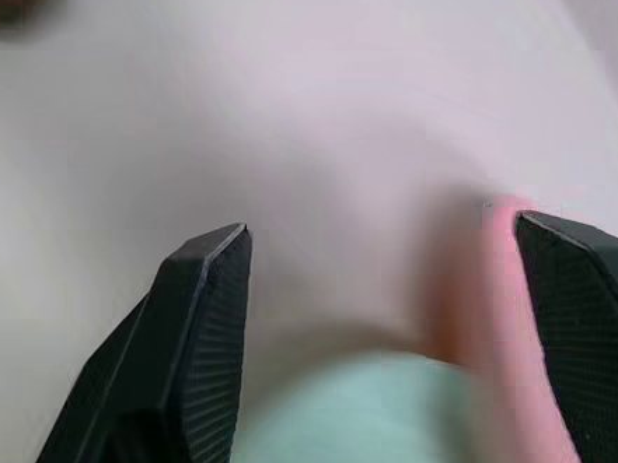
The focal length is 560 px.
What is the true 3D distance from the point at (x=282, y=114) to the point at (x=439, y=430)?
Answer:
around 13.2 cm
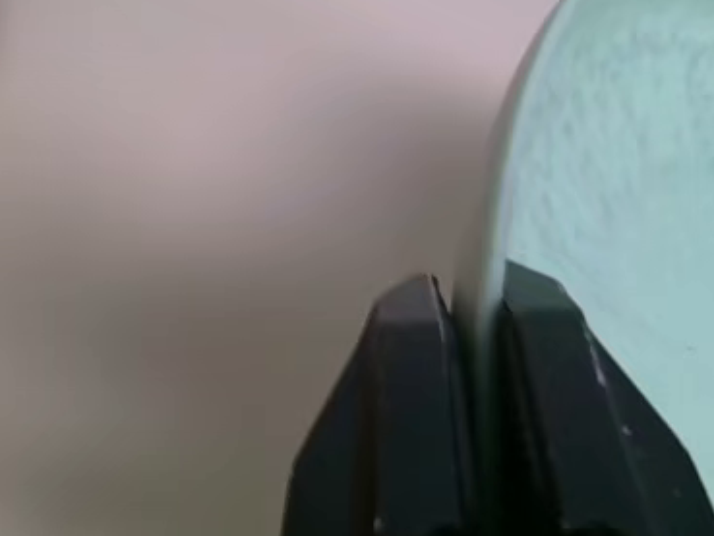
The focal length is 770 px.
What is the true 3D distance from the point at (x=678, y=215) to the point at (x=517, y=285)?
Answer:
around 7.6 cm
